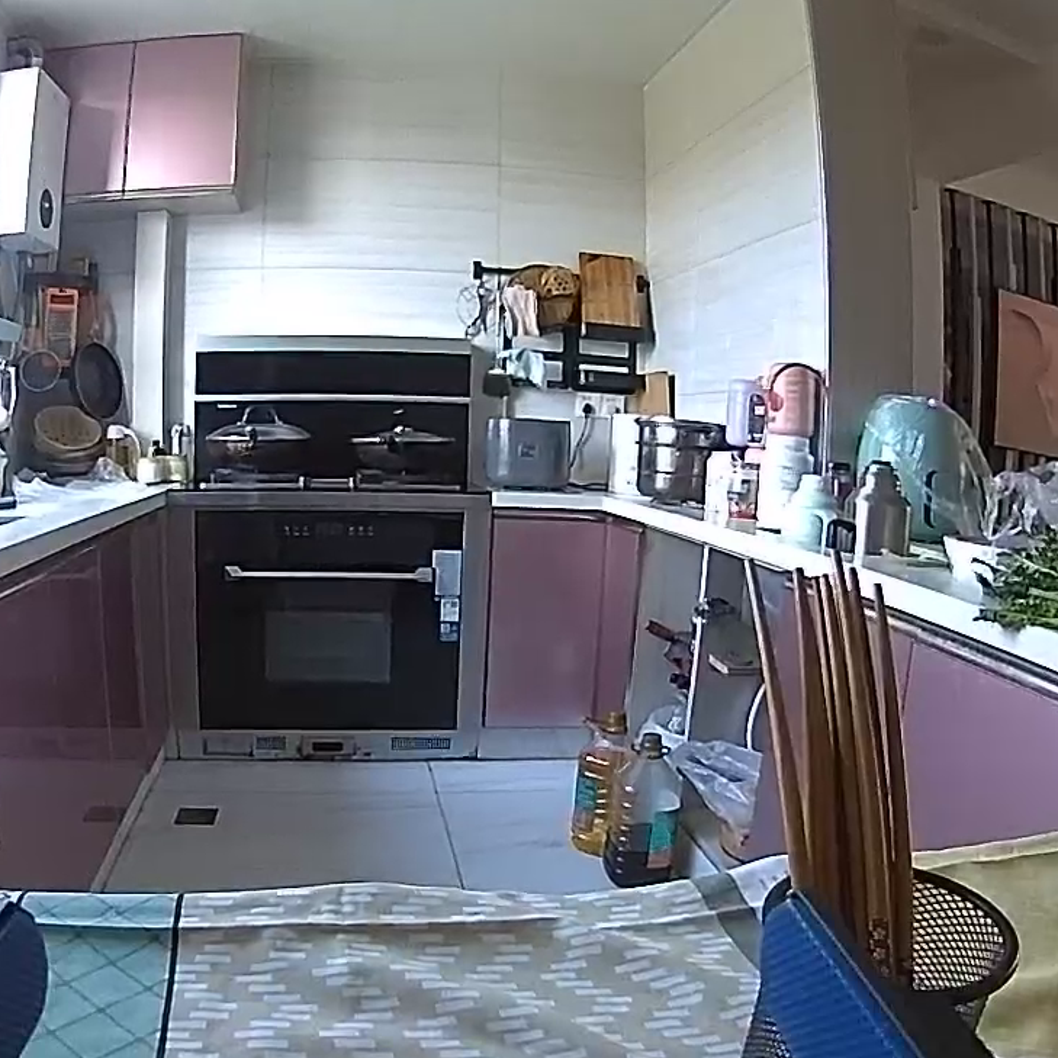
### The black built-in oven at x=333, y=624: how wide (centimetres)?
My estimate is 82.8 cm.

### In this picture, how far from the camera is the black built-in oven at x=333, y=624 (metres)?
It's roughly 2.546 m from the lens.

